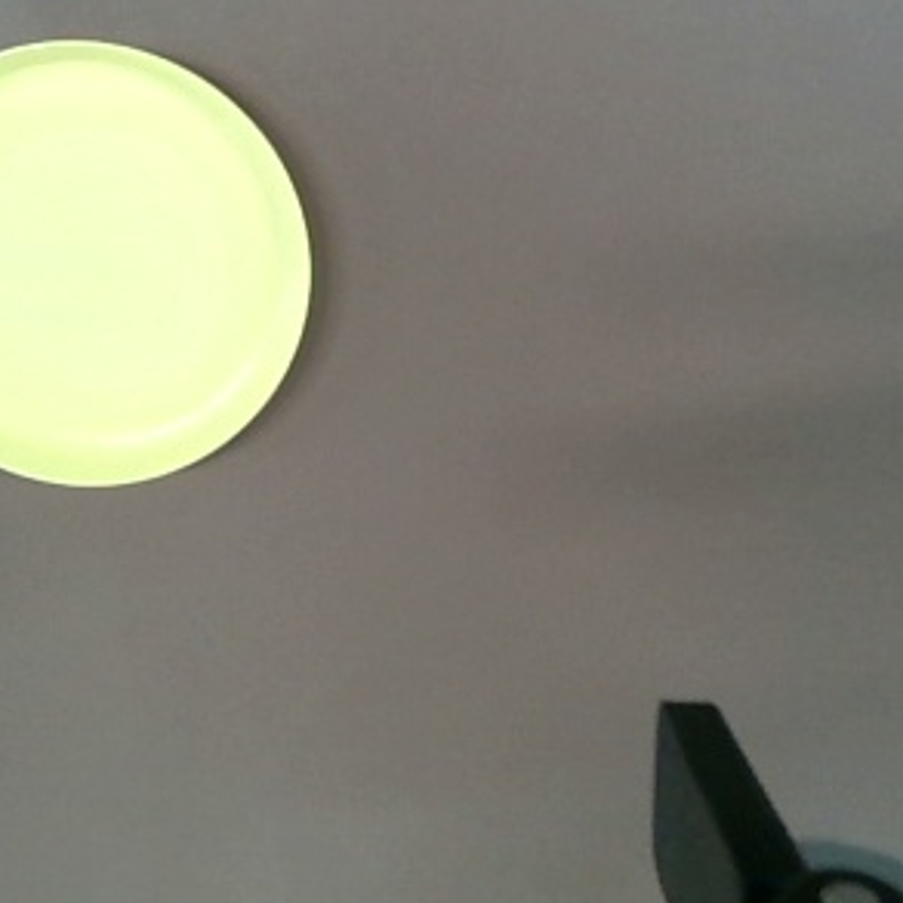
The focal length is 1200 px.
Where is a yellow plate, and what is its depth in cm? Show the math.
Pixel: (84, 260)
Edge pixels: (28, 476), (134, 52)
Apparent size = sqrt((134 - 28)^2 + (476 - 52)^2) = 437 px
Real size: about 18.6 cm
Distance = focal length * real size / apparent size = 1200 * 18.6 / 437 = 51.1 cm
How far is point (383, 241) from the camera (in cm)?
50.6
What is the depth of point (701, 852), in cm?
12.6
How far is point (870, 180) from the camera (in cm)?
50.7
